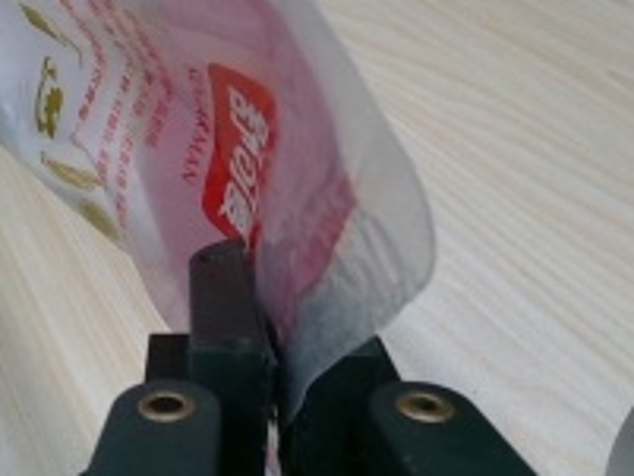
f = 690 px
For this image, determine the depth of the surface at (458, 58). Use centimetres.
41.6

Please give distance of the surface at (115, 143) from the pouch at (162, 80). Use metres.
0.030

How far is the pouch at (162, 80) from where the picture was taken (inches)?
4.6

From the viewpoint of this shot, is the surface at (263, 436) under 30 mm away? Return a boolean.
false

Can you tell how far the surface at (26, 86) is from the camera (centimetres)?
15.5

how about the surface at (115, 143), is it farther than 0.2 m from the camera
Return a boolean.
false

